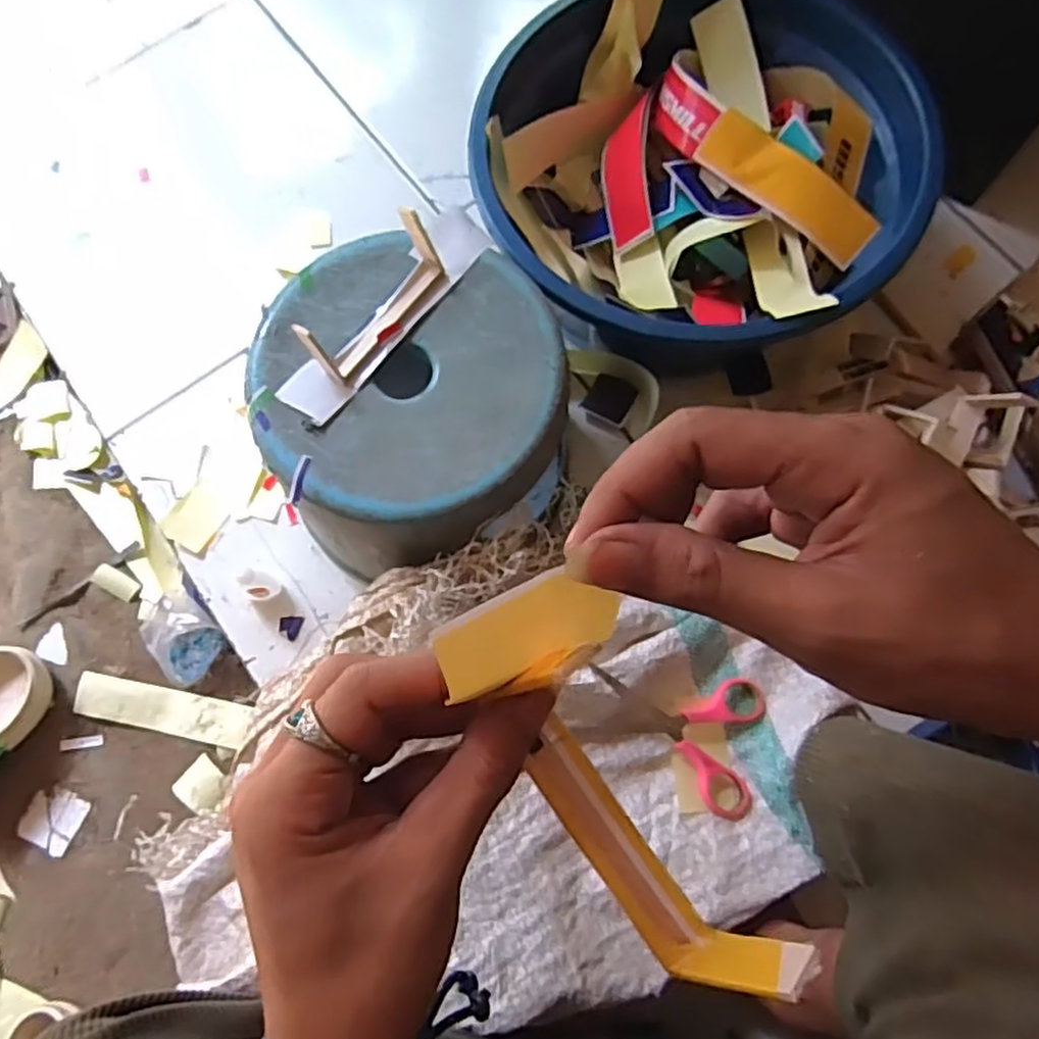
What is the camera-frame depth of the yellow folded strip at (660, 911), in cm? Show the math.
Edge pixels: (542, 572), (780, 1000)
Real size across the line of sight ~ 14.9 cm
Size in pixels = sqrt((780 - 542)**2 + (1000 - 572)**2) = 490 px
Focal length ~ 720 px
Depth = focal length * real size / size in pixels = 720 * 14.9 / 490 = 21.9 cm
